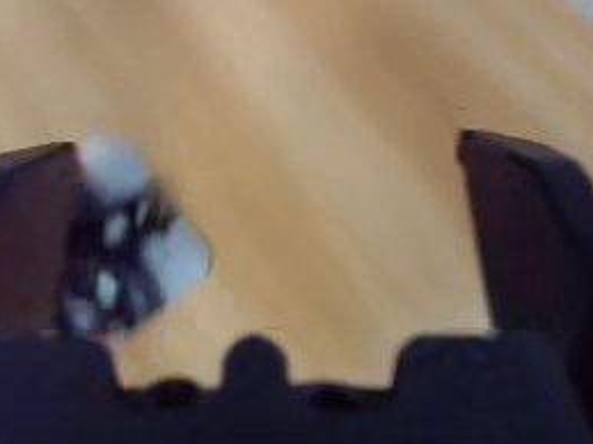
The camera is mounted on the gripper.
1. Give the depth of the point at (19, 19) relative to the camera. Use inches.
Around 19.3 inches.
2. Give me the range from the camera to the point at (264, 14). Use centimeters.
Close to 44.1 centimeters.
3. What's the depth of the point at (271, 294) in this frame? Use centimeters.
44.2 centimeters, roughly.
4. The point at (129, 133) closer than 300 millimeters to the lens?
No.
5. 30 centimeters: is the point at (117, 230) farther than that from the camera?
Yes.
